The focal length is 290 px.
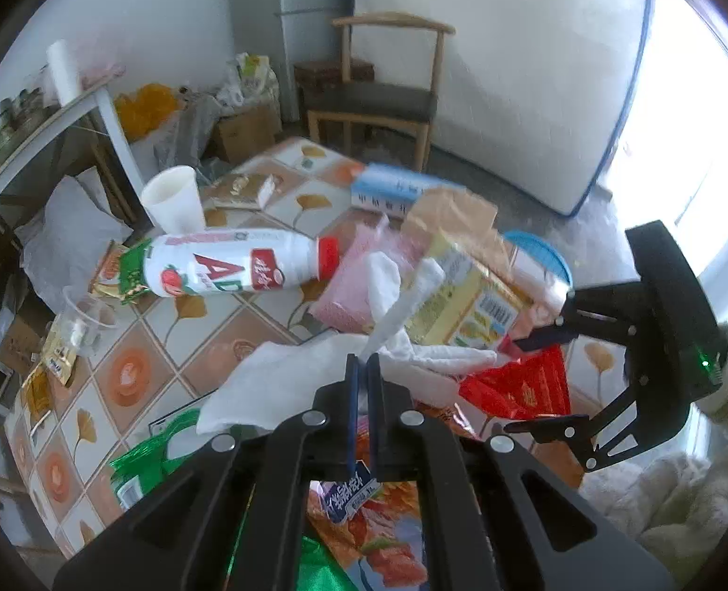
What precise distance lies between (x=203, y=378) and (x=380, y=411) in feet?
0.68

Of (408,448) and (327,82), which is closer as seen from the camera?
(408,448)

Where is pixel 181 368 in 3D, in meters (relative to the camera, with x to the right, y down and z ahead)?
(-0.172, 0.069, 0.227)

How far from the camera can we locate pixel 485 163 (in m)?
1.22

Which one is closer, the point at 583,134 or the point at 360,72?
the point at 583,134

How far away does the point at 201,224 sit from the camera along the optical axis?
0.32 meters

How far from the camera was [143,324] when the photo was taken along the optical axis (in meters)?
0.25

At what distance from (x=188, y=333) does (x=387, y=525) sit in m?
0.24

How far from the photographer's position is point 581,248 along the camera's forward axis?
3.247 feet

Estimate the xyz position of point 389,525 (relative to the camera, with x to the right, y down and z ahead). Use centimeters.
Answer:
(1.5, 13.4, 12.8)

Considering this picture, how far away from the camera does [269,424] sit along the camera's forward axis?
0.14m

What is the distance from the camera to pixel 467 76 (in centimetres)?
95.5

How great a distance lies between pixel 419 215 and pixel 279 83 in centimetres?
164.7

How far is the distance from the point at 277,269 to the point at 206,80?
201.8 centimetres

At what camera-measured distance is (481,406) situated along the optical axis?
177 mm

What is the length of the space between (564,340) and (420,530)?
0.17 m

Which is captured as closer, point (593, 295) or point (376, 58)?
point (593, 295)

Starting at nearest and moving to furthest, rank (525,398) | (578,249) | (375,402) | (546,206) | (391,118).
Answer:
(375,402) → (525,398) → (391,118) → (578,249) → (546,206)

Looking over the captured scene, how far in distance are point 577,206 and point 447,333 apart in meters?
1.31

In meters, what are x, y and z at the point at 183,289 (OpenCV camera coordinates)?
(-0.174, -0.005, 0.238)

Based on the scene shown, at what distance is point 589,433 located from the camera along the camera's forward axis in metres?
0.12

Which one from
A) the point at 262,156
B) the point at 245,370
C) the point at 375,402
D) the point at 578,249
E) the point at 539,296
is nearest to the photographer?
the point at 375,402

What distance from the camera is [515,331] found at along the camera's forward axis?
0.810 feet
